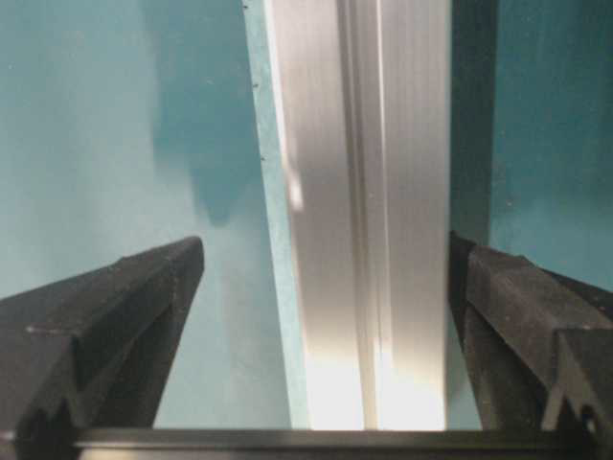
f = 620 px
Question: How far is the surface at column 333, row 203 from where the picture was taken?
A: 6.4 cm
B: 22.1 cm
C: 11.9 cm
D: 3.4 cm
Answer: C: 11.9 cm

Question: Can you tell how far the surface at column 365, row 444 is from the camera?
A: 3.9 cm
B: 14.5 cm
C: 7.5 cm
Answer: C: 7.5 cm

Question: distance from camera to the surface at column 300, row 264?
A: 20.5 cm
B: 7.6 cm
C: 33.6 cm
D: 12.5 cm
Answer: D: 12.5 cm

